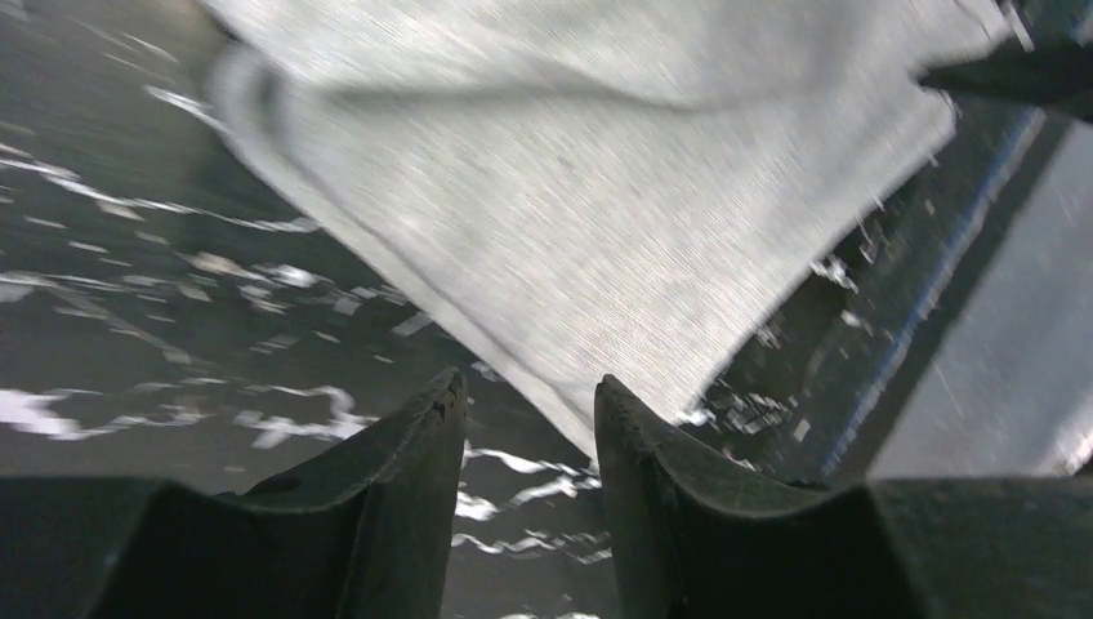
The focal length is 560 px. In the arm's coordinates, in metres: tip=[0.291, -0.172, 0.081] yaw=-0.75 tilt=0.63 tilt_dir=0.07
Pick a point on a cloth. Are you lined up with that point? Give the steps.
Cloth: at (589, 164)
Spot straight below the gripper: (449, 296)
Gap right in the picture: about 0.054 m
Gap up in the picture: about 0.043 m
Picture right, in the arm's axes = (cos(yaw), sin(yaw)) = (cos(-0.75), sin(-0.75)) = (0.732, -0.682)
Picture up, in the arm's axes = (-sin(yaw), cos(yaw)) = (0.682, 0.732)
Move = gap right * picture right + gap up * picture up = 0.054 * (0.732, -0.682) + 0.043 * (0.682, 0.732) = (0.069, -0.005) m
Target = tip + move = (0.291, -0.172) + (0.069, -0.005) = (0.360, -0.177) m
Length of the move = sqrt(0.069^2 + (-0.005)^2) = 0.069 m
Lined up (within 0.02 m)? 0.069 >= 0.02, so no
